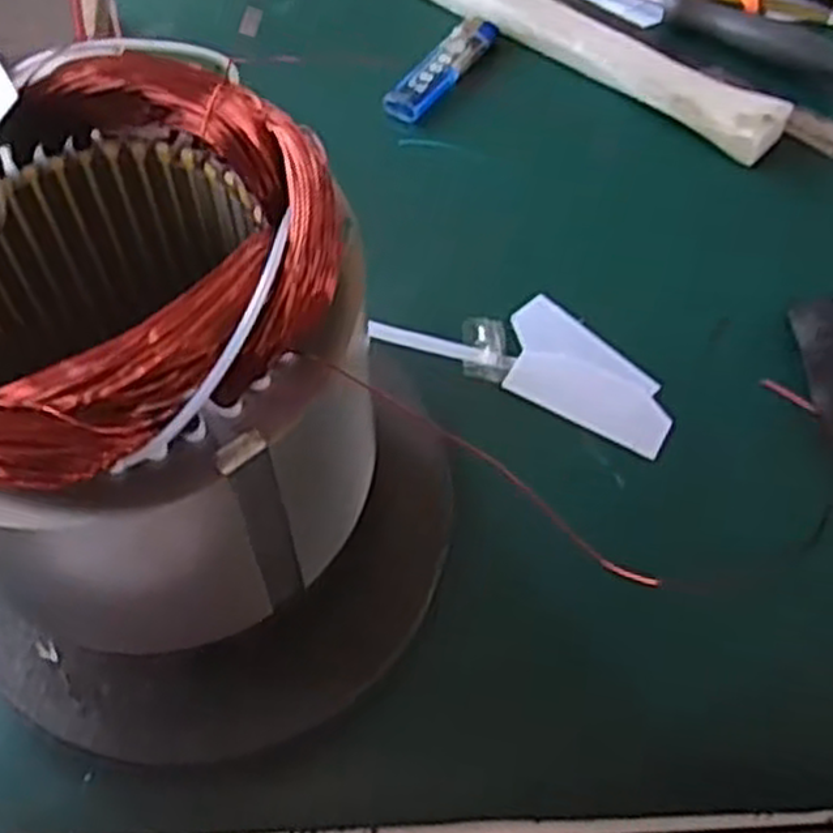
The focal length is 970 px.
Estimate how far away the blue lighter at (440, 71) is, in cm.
54.4
